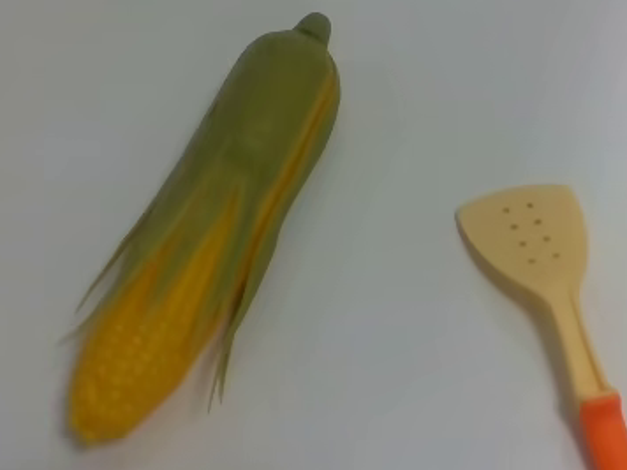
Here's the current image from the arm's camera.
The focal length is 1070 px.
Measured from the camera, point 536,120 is 0.479 m away.
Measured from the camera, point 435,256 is 0.440 m away.
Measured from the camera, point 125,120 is 0.486 m away.
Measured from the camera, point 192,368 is 0.415 m away.
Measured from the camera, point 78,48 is 0.512 m away.
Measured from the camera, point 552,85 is 0.491 m away.
